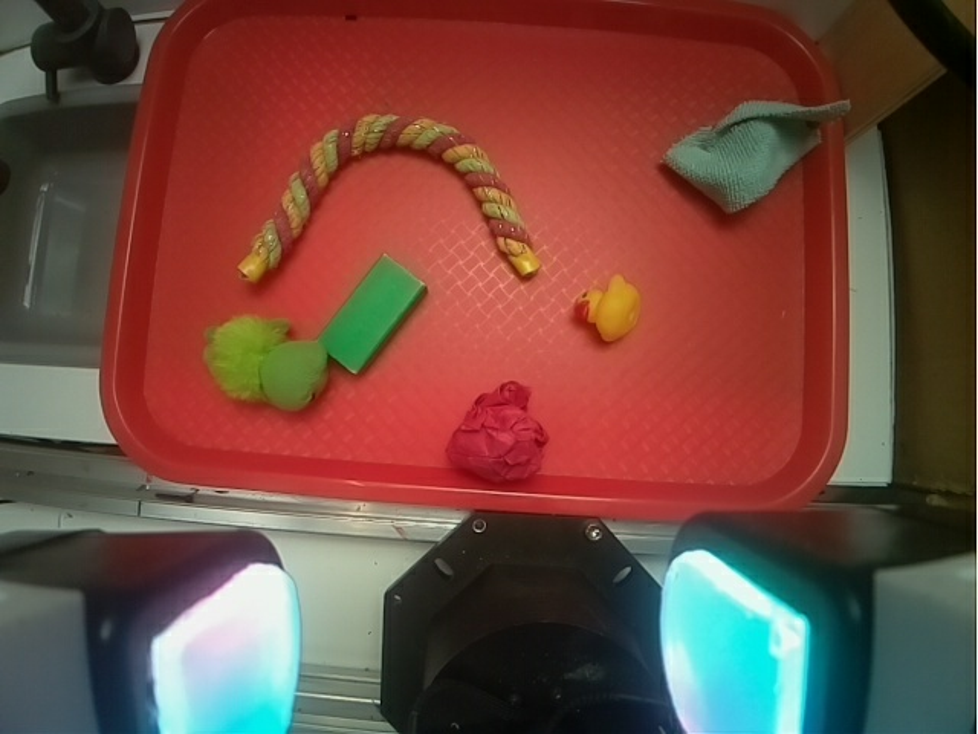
Point to the block, then give the depth in cm.
Answer:
x=376, y=314, 27.2 cm
Where in the image do you see the tray, and how far from the camera (in cm)?
Answer:
x=460, y=494, 26.8 cm
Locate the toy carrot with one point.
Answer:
I can't see the toy carrot here.
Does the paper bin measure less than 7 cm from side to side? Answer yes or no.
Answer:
I can't tell, because I don't see any paper bin.
Find the plush. Give the pixel, then the depth in cm.
Answer:
x=266, y=361, 26.0 cm
